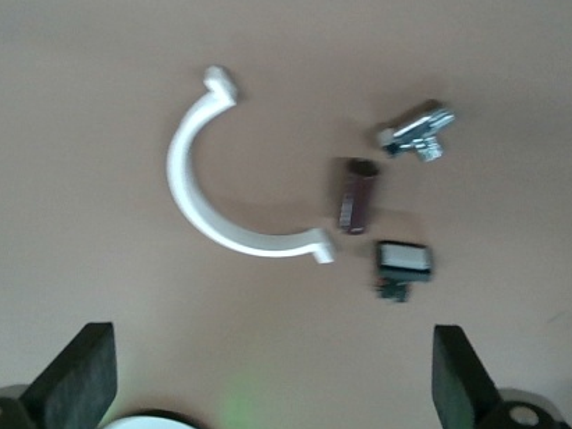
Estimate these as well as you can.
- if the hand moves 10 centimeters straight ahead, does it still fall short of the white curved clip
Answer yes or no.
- yes
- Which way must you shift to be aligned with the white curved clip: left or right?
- right
